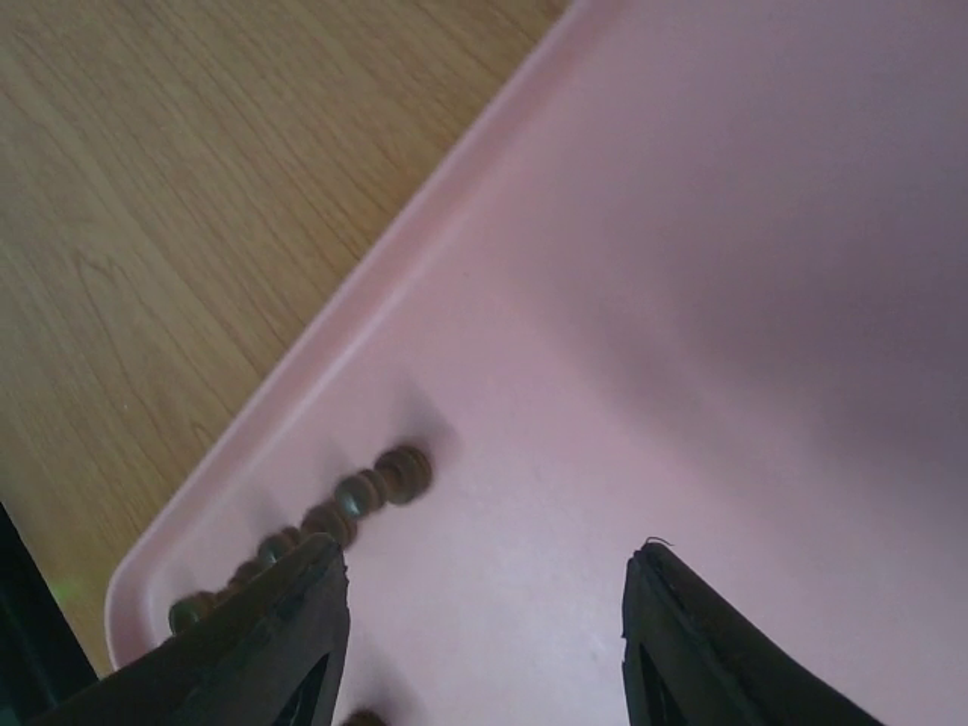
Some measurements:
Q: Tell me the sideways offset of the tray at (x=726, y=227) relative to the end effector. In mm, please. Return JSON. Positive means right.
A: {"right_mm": 49}
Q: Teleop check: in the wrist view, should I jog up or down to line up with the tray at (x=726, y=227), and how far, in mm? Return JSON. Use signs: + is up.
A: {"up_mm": 44}
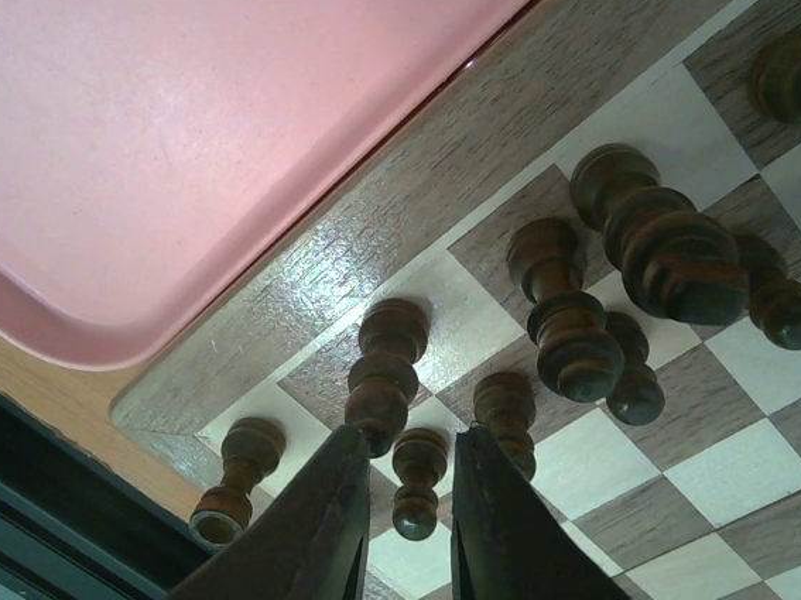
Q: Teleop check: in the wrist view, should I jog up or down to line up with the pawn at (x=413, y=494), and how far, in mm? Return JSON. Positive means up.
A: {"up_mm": -39}
